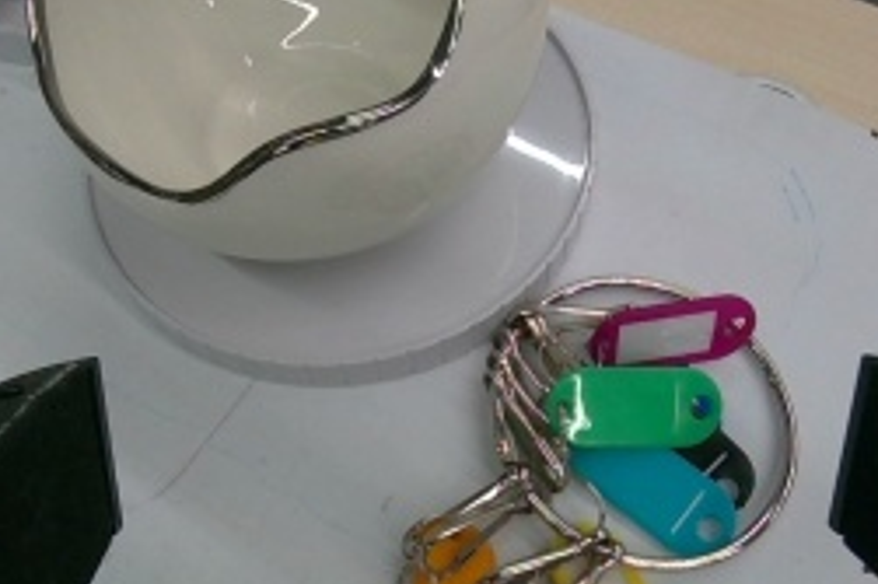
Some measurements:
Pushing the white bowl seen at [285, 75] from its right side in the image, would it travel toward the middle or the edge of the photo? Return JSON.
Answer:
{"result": "the edge"}
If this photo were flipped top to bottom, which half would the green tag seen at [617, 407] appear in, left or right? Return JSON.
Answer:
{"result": "right"}
